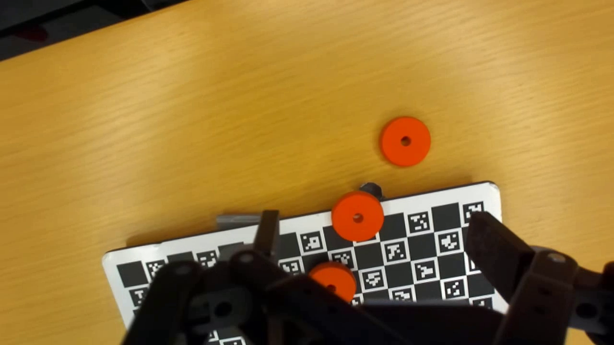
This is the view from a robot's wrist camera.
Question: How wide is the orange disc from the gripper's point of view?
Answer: I'd put it at 3.7 centimeters.

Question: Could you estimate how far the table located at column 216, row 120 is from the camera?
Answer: I'd say 26.9 centimeters.

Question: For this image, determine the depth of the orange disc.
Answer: Around 26.6 centimeters.

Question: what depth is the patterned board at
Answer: 26.3 centimeters from the camera.

